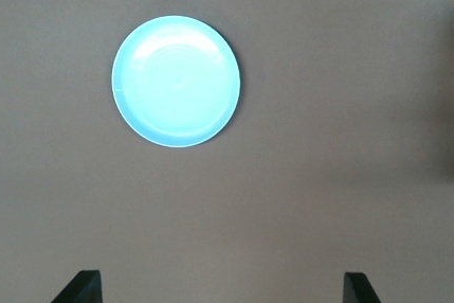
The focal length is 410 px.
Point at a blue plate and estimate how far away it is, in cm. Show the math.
Location: (175, 67)
Opposite edges: (176, 16), (176, 146)
Size in pixels = 146 - 16 = 130 px
Actual size ≈ 18.6 cm
Distance from the camera = focal length * actual size / size in pixels = 410 * 18.6 / 130 = 58.7 cm
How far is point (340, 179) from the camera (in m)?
0.609
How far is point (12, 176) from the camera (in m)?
0.647
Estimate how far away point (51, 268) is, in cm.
67.2
